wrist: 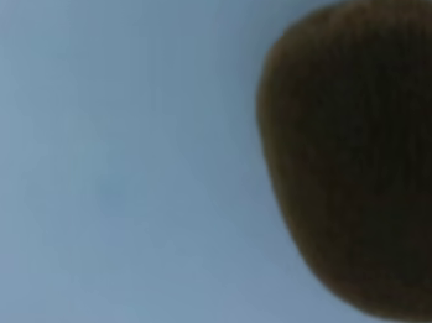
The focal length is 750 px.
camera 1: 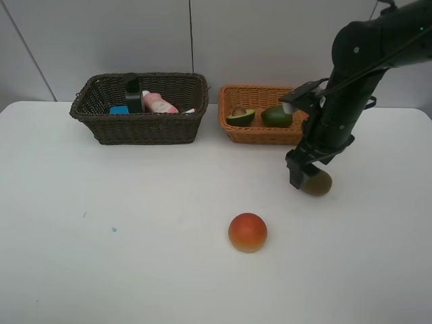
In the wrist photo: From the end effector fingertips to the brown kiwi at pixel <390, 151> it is 91 millimeters.
